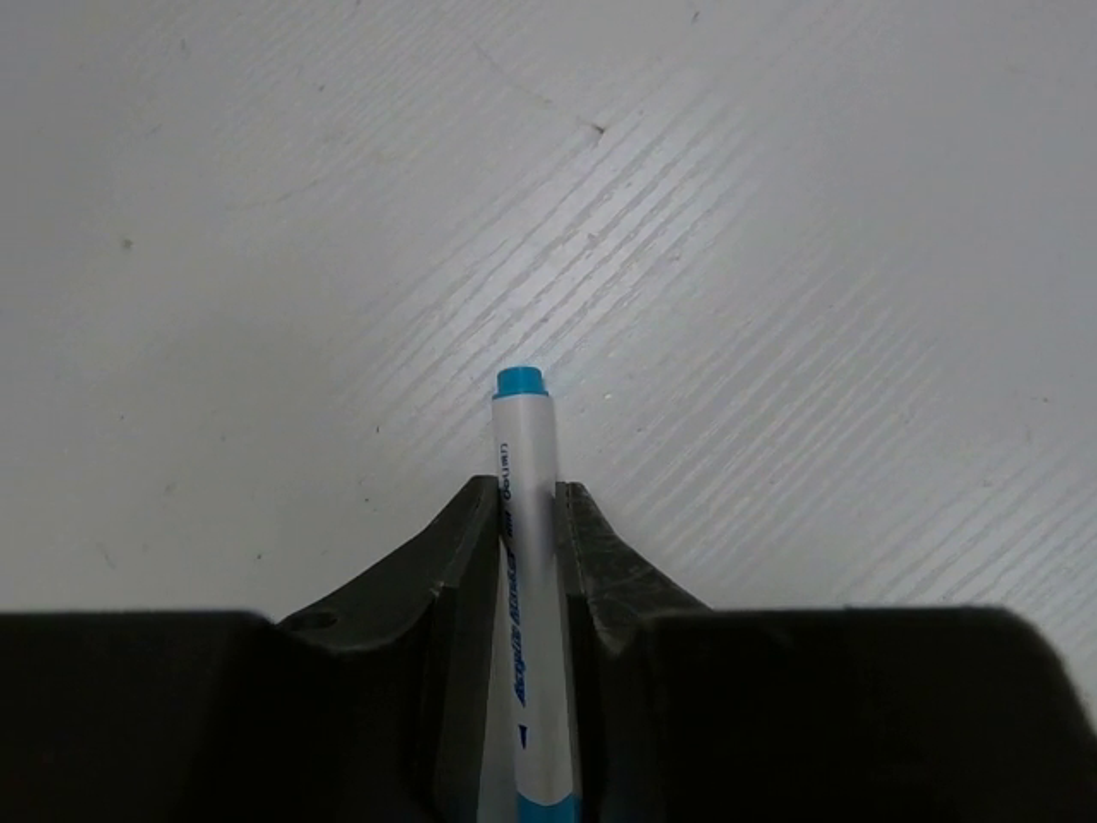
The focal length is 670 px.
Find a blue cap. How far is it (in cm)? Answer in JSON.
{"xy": [520, 378], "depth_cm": 15.2}
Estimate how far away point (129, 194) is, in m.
0.17
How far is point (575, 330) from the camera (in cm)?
15.4
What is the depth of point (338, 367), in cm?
15.9
